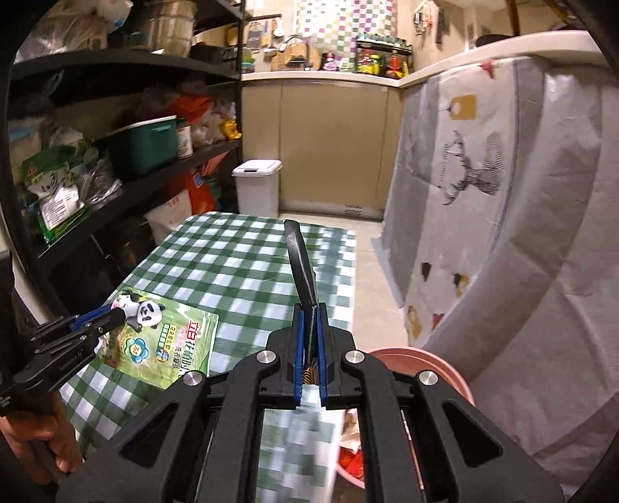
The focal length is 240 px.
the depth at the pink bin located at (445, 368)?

Approximately 0.323 m.

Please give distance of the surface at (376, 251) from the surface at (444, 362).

About 0.833 m apart.

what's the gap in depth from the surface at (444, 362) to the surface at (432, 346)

0.089 m.

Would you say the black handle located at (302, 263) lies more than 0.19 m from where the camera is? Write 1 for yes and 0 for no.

0

